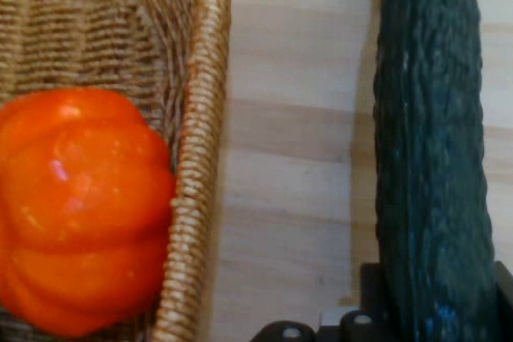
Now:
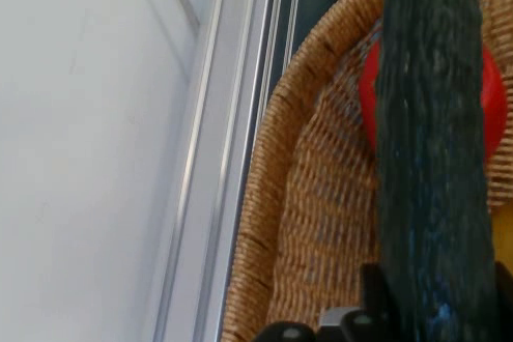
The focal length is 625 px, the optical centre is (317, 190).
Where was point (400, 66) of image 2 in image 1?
moved
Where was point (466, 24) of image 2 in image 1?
out of view
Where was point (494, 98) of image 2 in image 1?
out of view
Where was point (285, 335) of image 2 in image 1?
on the gripper
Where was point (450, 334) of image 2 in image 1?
moved
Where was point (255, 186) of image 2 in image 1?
out of view
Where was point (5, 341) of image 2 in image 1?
out of view
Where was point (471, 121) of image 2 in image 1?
out of view
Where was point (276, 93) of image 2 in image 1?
out of view
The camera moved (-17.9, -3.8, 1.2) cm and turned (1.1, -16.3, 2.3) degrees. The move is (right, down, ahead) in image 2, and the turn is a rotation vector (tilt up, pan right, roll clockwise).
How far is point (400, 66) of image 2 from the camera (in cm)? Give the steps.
Same point in image 1: it moved, so can't triangulate
Depth by eye ≈ 16.2 cm
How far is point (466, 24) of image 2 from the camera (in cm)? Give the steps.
Same point in image 1: out of view, so can't triangulate
Depth by eye ≈ 16.4 cm
